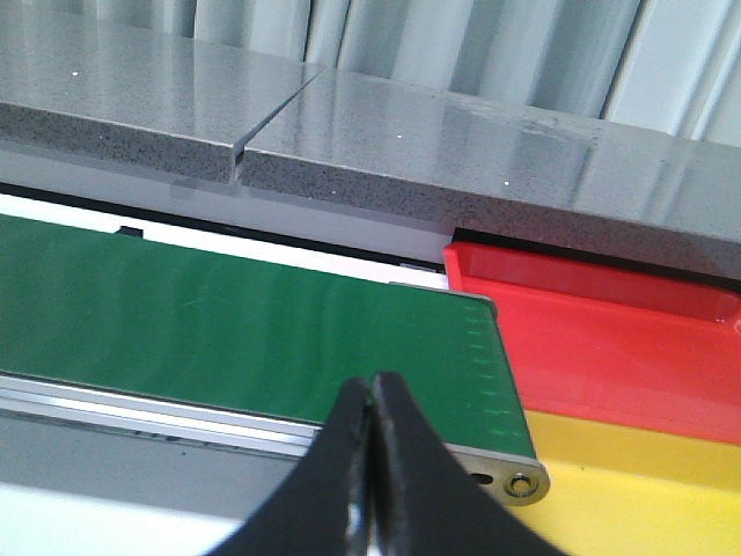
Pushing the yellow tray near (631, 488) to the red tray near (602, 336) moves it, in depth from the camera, farther
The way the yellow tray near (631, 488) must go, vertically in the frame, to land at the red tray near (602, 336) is up.
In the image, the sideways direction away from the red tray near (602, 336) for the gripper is left.
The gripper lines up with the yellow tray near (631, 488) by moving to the right.
